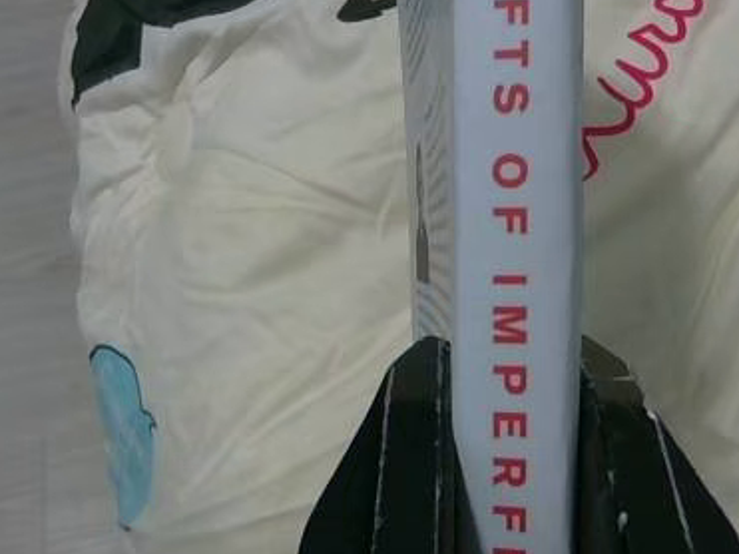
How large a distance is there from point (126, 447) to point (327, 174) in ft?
0.47

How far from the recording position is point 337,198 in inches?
12.28

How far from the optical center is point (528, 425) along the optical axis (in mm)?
74

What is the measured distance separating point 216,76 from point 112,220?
0.267 feet

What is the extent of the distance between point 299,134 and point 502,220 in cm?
25.6

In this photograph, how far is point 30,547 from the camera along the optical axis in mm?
767

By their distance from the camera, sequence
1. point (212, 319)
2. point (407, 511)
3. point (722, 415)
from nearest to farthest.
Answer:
point (407, 511) → point (722, 415) → point (212, 319)

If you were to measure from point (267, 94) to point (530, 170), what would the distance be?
10.68 inches

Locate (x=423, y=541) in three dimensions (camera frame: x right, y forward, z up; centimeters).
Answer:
(0.4, 6.7, -2.2)

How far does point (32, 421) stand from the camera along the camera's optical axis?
0.81 metres

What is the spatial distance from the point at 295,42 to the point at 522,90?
0.892ft

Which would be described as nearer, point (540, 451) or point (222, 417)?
point (540, 451)

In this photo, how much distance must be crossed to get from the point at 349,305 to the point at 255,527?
0.275 ft

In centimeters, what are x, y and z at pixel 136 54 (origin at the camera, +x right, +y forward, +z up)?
(-10.2, 37.1, 9.8)

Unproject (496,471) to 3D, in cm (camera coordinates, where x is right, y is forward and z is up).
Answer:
(1.2, 7.5, -1.8)

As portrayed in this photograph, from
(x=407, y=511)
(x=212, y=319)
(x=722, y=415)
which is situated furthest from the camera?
(x=212, y=319)

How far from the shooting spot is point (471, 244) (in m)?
0.07

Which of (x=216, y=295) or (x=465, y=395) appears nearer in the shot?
(x=465, y=395)

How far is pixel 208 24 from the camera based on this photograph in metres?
0.35

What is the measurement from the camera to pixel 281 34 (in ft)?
1.09

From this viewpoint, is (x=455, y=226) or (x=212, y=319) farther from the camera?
(x=212, y=319)

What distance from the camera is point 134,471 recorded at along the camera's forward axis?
1.122 feet

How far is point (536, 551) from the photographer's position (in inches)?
2.94
